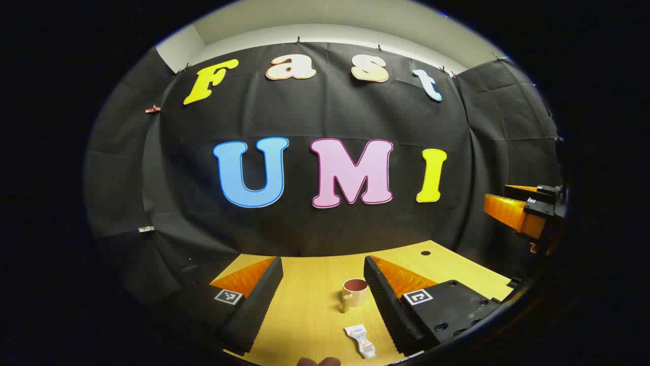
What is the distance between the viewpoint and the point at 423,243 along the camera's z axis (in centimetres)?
78.6

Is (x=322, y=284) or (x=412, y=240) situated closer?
(x=322, y=284)

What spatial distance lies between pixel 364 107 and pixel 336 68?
0.295m

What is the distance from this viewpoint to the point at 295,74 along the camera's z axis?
607 mm

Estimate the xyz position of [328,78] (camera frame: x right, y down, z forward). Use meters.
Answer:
(0.022, -0.593, 0.619)

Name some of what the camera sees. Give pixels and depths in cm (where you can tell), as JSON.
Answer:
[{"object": "desktop", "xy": [310, 305], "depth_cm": 40.2}, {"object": "cup", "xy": [354, 292], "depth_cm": 36.7}, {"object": "toothpaste", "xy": [362, 340]}]

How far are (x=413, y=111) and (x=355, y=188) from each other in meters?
0.538

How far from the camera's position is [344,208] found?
69.7cm

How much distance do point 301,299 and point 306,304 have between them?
0.035m

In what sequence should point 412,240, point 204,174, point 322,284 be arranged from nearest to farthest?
point 322,284, point 204,174, point 412,240

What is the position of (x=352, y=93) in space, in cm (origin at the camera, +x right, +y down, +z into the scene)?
(13.1, -49.7, 63.9)

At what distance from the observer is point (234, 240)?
0.686 metres

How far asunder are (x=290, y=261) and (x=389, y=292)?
2.468ft

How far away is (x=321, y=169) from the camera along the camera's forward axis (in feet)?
2.169

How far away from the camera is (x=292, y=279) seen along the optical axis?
1.843 feet

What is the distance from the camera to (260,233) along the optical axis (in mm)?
697

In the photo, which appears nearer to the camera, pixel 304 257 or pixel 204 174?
pixel 204 174

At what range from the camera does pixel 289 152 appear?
2.147ft
